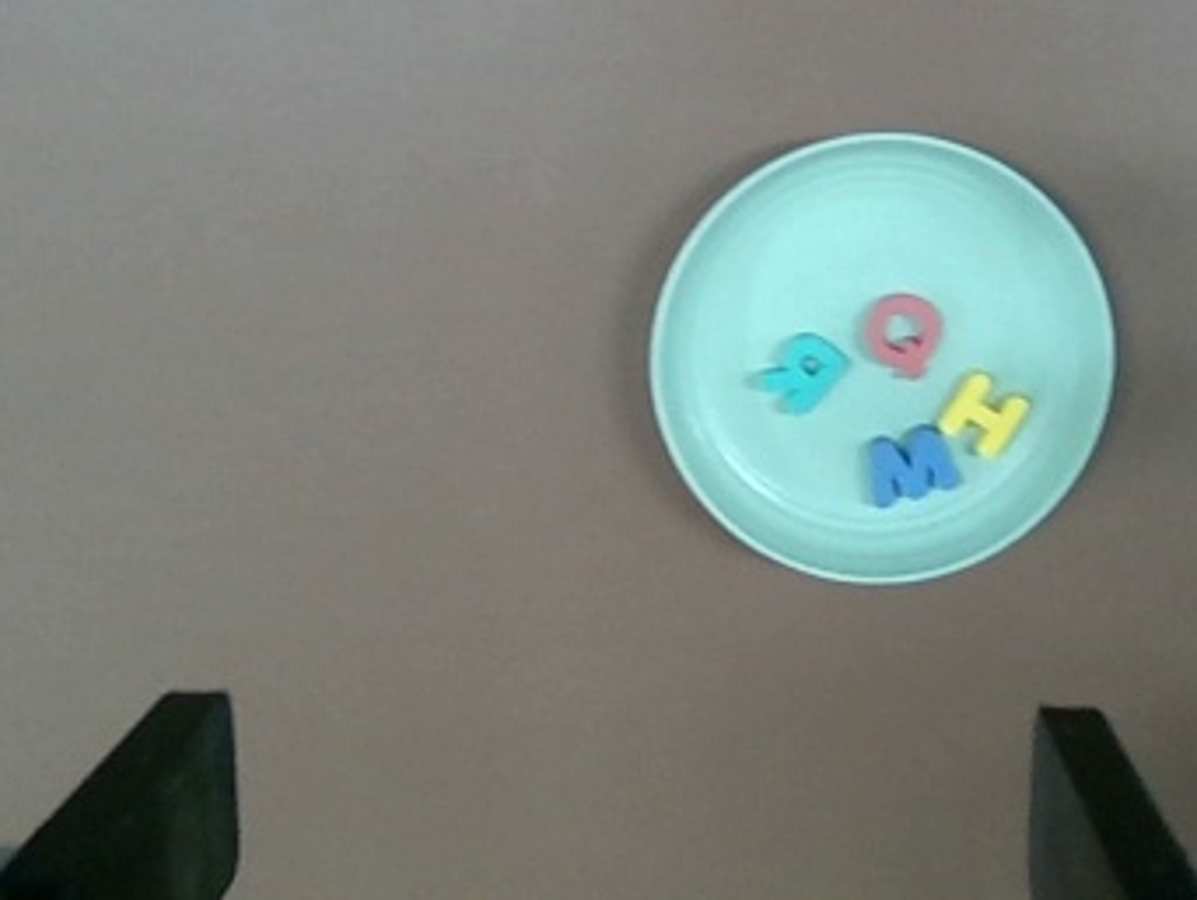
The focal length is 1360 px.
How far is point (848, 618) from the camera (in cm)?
63.2
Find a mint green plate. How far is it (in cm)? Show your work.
Location: (862, 218)
Edge pixels: (652, 358), (1111, 358)
Apparent size = 1111 − 652 = 459 px
Physical size ≈ 19.8 cm
Distance = focal length × physical size ÷ apparent size = 1360 × 19.8 ÷ 459 = 58.7 cm
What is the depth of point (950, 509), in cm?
61.3
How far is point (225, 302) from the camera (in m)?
0.61
